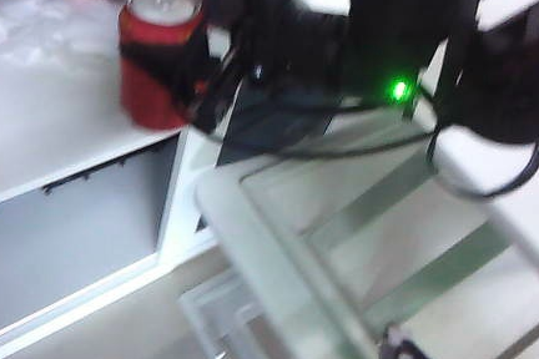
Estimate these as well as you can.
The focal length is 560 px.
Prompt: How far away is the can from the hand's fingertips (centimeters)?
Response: 31.5 centimetres

